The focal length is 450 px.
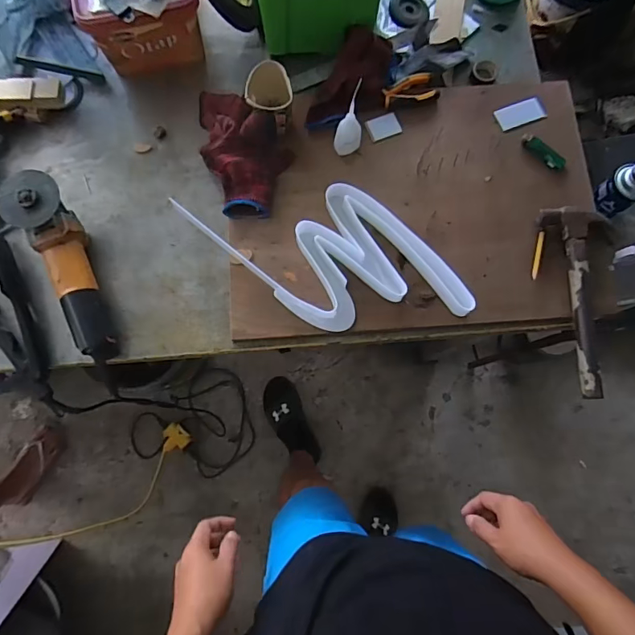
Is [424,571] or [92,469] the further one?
[92,469]

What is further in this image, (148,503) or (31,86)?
(148,503)

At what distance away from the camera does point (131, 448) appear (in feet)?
4.413

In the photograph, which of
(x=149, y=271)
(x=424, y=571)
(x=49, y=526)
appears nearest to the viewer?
(x=424, y=571)

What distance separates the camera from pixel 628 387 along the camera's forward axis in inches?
56.60

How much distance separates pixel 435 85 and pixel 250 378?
963 millimetres

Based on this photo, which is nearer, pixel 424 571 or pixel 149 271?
pixel 424 571

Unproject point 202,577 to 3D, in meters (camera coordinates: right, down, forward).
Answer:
(-0.131, 0.297, 0.513)

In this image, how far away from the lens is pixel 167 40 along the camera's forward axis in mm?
744

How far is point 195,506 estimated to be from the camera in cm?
131.6

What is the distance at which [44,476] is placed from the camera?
130.5cm

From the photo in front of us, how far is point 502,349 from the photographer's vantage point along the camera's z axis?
1.399m

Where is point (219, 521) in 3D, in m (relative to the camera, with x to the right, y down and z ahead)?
(-0.132, 0.273, 0.601)

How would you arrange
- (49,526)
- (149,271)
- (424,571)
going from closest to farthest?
(424,571), (149,271), (49,526)

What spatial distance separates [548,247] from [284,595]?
2.027 ft

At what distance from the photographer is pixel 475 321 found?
0.687 meters

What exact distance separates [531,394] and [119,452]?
1.269m

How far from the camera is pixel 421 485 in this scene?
4.424ft

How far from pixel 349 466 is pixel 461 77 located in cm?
105.0

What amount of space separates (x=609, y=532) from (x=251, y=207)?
1.418 m

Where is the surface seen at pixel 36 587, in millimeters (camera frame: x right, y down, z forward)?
(-688, 663, 1099)

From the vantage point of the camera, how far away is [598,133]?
142.8 centimetres

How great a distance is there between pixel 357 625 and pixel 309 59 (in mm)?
848
